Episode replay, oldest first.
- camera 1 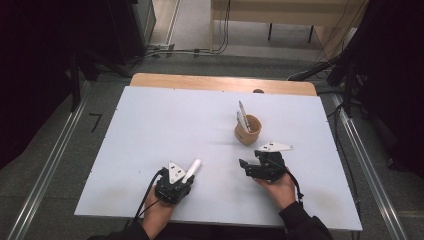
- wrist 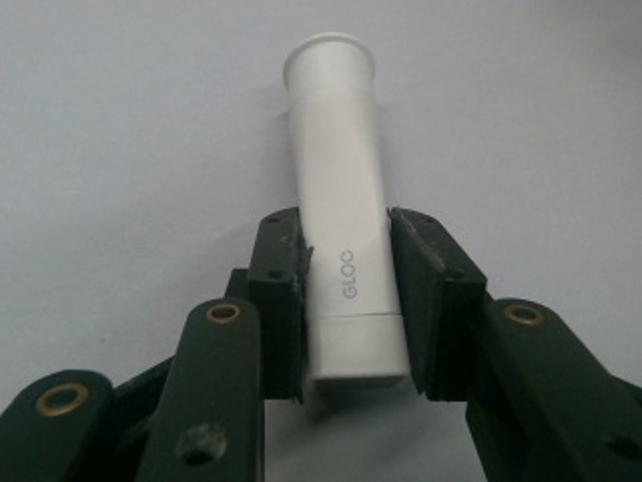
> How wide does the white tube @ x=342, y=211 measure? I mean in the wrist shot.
To fit around the white tube @ x=342, y=211, the fingers should spread 0.018 meters.
